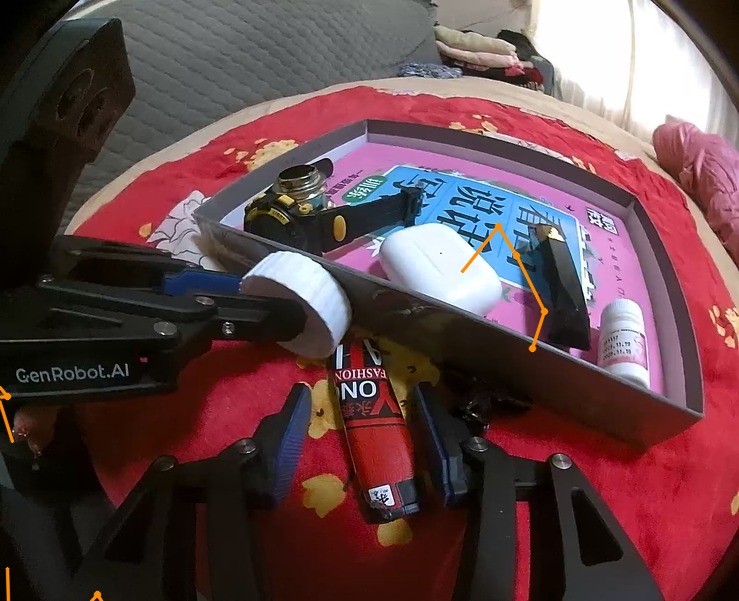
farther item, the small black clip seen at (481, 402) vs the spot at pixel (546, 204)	the spot at pixel (546, 204)
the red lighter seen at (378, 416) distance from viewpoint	10 cm
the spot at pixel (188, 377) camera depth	12 cm
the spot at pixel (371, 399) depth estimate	11 cm
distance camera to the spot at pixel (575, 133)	37 cm
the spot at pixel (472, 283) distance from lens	11 cm
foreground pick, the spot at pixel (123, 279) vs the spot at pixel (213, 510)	the spot at pixel (213, 510)
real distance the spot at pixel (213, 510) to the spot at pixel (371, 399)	7 cm
